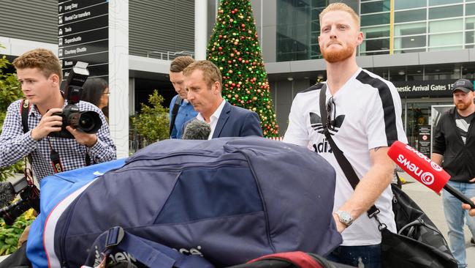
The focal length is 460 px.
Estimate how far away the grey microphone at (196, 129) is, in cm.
242.4
